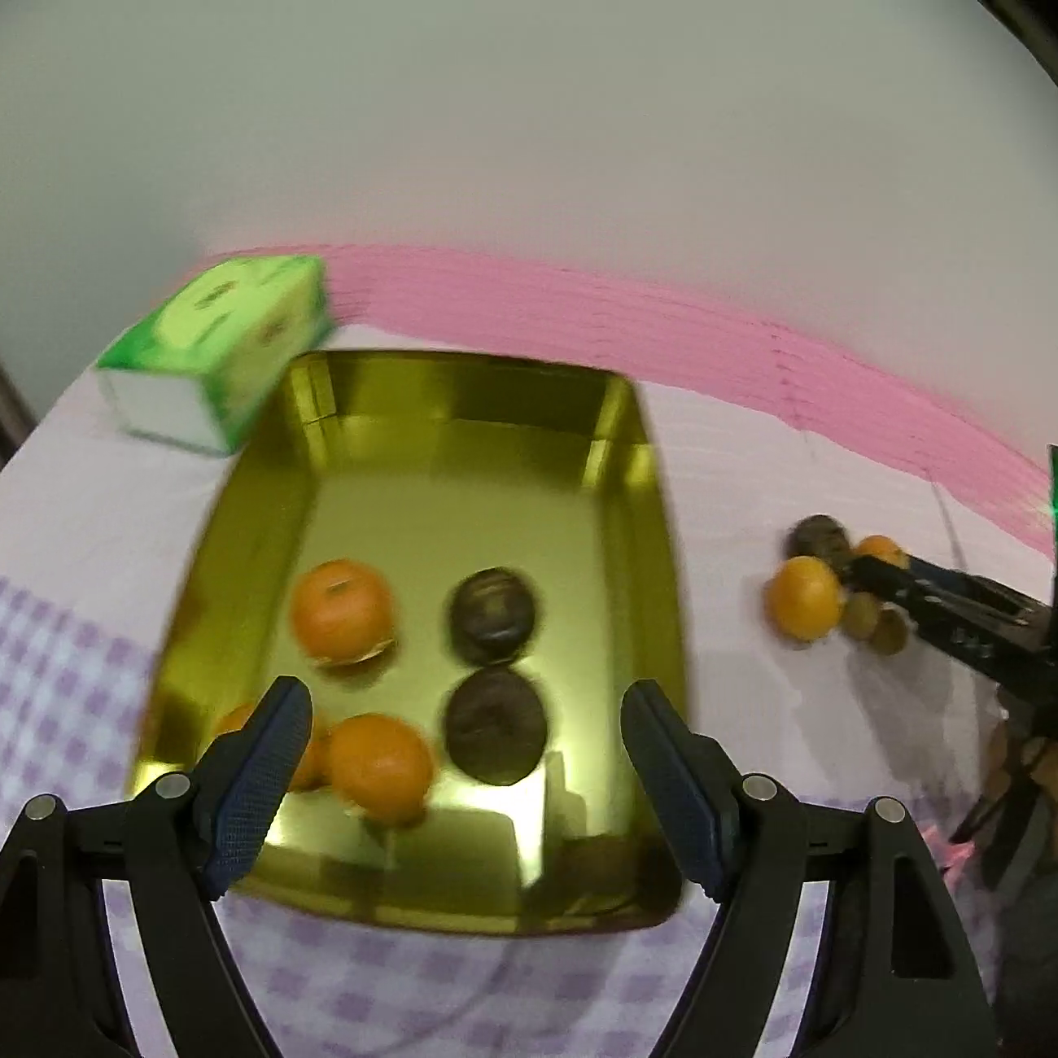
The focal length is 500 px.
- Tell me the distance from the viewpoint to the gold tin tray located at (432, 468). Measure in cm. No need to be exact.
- 25 centimeters
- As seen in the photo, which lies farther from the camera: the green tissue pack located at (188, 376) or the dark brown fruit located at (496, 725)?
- The green tissue pack
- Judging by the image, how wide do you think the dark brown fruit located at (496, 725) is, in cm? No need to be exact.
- 4 centimeters
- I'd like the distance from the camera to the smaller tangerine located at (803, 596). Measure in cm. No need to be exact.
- 19 centimeters
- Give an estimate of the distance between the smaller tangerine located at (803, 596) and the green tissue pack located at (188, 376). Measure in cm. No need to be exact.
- 31 centimeters
